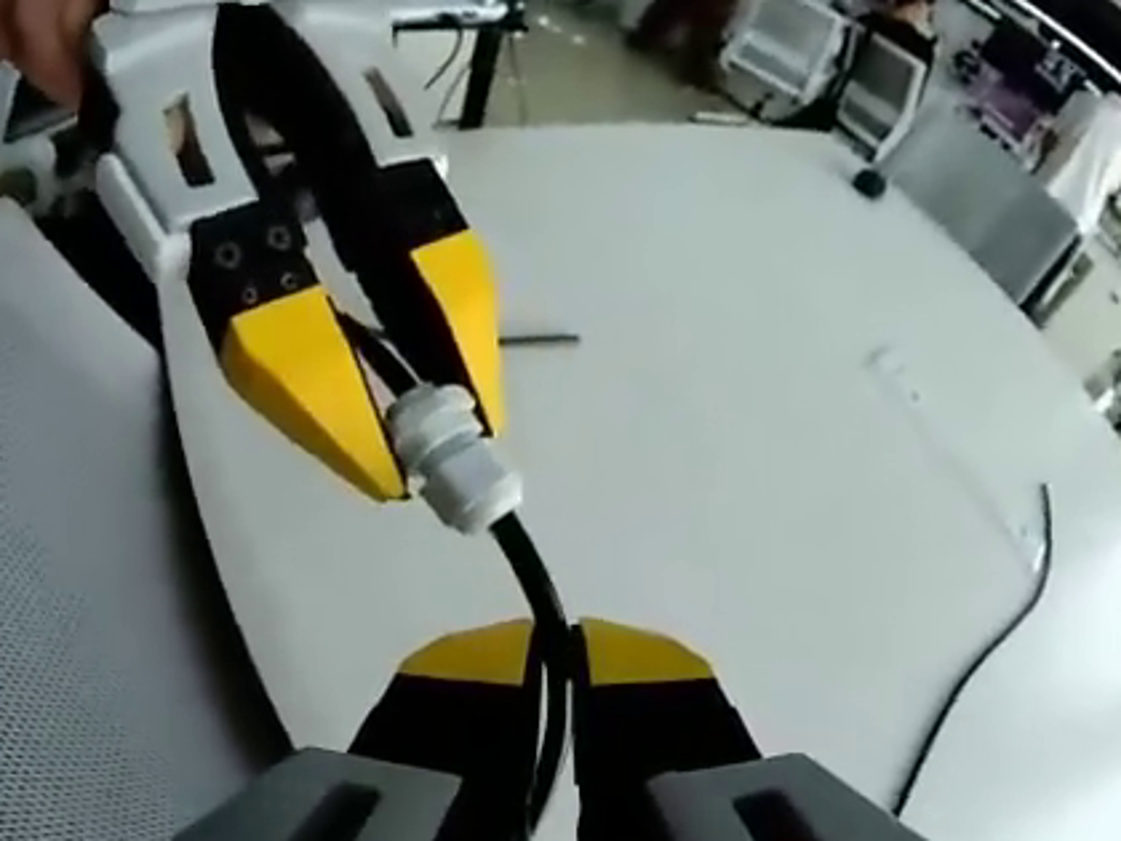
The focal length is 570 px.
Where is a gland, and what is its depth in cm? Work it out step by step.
Location: (455, 449)
Endpoints: (411, 391), (490, 524)
Apparent size = √((490 - 411)² + (524 - 391)²) = 155 px
Physical size ≈ 3.2 cm
Distance from the camera = focal length · physical size / apparent size = 570 · 3.2 / 155 = 11.8 cm
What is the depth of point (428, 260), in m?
0.128
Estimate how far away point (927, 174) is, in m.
0.942
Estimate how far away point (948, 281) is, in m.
0.718
